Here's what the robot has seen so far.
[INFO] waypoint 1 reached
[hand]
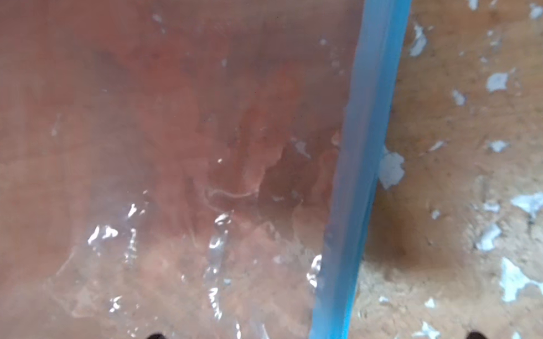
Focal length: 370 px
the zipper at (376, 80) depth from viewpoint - 10 centimetres.
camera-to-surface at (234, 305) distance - 14 centimetres.
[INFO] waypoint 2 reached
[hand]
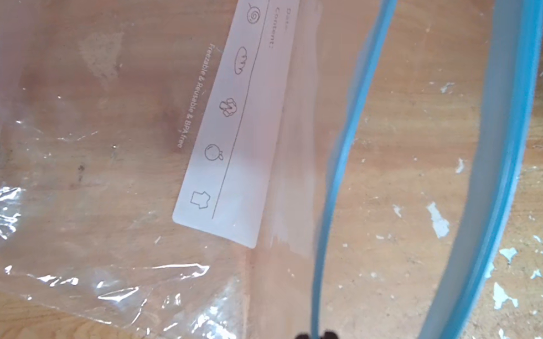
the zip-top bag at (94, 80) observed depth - 24 centimetres.
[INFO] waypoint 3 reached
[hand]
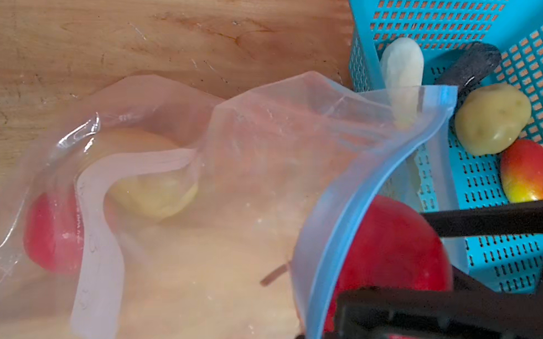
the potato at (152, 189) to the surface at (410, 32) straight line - 32 centimetres.
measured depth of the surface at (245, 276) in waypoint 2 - 23 centimetres.
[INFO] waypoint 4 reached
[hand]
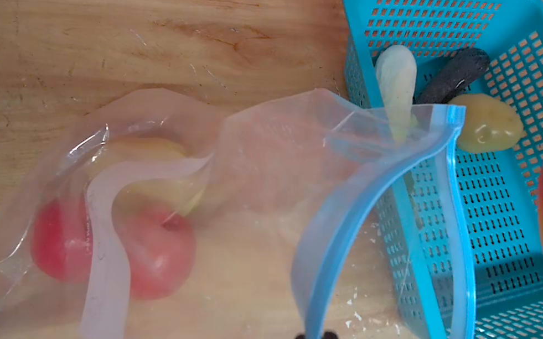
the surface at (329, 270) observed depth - 9 centimetres.
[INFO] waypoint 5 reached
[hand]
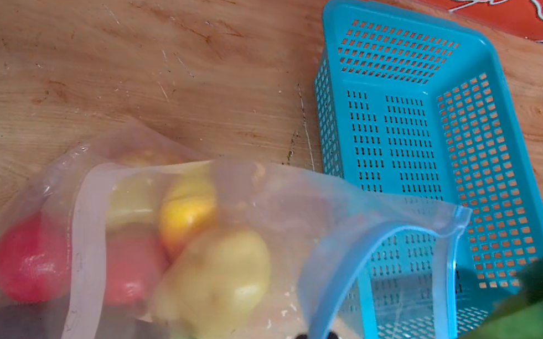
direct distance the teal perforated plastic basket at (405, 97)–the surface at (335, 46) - 20 centimetres.
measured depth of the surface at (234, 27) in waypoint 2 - 23 centimetres.
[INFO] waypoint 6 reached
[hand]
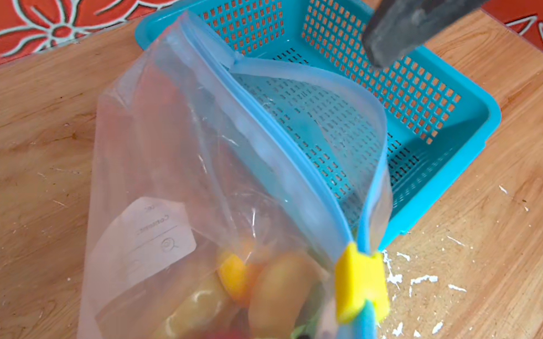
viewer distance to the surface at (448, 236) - 42 centimetres.
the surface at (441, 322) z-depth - 37 centimetres.
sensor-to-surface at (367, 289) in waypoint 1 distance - 12 centimetres.
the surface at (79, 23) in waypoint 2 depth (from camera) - 24 centimetres.
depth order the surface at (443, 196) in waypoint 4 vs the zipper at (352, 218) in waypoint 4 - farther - The surface at (443, 196) in waypoint 4.
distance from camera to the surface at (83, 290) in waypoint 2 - 24 centimetres.
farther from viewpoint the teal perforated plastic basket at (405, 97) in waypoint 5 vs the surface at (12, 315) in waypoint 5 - The teal perforated plastic basket at (405, 97) in waypoint 5.
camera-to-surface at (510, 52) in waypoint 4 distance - 43 centimetres.
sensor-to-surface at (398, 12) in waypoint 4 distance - 39 centimetres.
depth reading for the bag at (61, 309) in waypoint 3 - 32 centimetres.
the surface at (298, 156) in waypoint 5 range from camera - 44 centimetres.
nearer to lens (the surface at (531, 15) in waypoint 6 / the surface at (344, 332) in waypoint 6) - The surface at (344, 332) in waypoint 6.
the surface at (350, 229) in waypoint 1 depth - 12 centimetres.
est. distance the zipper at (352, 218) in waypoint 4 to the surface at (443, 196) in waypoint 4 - 7 centimetres.
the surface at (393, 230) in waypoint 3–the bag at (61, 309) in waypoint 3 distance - 29 centimetres.
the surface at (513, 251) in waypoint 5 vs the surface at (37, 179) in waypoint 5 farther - The surface at (513, 251) in waypoint 5.
